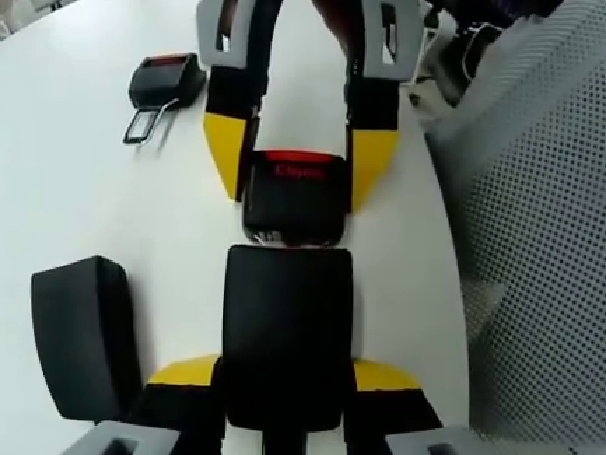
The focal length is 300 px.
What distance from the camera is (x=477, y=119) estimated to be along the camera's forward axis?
0.530ft

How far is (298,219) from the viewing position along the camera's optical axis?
142 mm

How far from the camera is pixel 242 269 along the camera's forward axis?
0.116 meters

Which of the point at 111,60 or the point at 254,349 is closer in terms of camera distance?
the point at 254,349

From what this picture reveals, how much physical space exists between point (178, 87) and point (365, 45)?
0.437 feet

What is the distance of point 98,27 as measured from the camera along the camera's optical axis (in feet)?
0.849

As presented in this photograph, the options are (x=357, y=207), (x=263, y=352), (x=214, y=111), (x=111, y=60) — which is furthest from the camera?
(x=111, y=60)

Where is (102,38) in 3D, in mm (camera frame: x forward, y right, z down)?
(242, -238, -229)

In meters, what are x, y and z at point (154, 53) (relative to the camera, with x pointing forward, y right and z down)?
(0.222, -0.139, -0.166)

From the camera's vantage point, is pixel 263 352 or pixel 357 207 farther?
pixel 357 207

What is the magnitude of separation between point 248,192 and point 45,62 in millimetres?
372

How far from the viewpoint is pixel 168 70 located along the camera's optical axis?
0.178 meters

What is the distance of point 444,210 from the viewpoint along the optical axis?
0.567ft

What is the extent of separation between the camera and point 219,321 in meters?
0.137

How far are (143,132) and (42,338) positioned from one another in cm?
15.0

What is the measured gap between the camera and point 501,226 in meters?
0.151

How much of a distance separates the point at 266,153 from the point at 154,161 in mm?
80

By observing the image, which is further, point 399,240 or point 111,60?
point 111,60

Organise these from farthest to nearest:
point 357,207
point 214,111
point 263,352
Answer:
point 357,207 > point 214,111 > point 263,352

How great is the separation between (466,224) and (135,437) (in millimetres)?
205

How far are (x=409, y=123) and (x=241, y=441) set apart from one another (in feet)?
0.741

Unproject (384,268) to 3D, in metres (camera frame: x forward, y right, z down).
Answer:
(0.155, 0.044, 0.022)

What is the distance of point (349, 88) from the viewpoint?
0.405 feet
